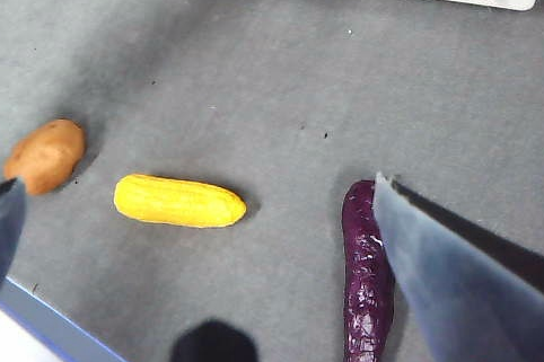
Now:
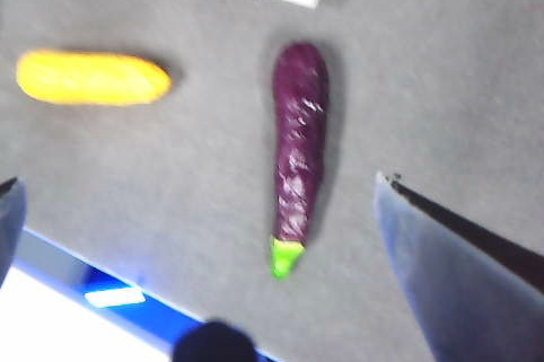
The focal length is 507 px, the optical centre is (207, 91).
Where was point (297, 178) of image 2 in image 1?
[367, 316]
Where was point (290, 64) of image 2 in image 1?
[359, 199]
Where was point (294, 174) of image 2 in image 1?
[363, 311]
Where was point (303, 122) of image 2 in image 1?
[371, 257]
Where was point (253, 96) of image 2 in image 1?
[323, 229]
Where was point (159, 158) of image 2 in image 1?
[232, 284]
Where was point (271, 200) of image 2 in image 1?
[341, 338]
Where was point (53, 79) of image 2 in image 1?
[143, 200]
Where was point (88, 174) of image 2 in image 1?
[165, 294]
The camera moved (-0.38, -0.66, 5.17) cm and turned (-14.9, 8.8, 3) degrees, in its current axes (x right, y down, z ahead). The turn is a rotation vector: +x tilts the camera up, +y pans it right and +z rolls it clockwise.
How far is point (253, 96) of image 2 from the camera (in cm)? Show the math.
Same point in image 1: (323, 229)
Lens distortion: small
With the camera's turn undone = (323, 229) rotated by (14.9, -8.8, -3) degrees = (244, 88)
Disparity in x = 244 − 253 = -9 px, too small to triangulate
Depth ≈ 41.1 cm
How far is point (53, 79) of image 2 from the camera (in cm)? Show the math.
Same point in image 1: (143, 200)
Lens distortion: small
With the camera's turn undone = (143, 200) rotated by (14.9, -8.8, -3) degrees = (66, 73)
Disparity in x = 66 − 53 = 13 px
Pixels from centre = 66 − 207 = -141 px
Depth = (focal length × move right − pixels from centre × move ahead) ÷ disparity = (507 × (-0.38) − (-141) × 5.17) ÷ 13 = (-192.66 − (-728.97)) ÷ 13 = 536.31 ÷ 13 = 41.3 cm
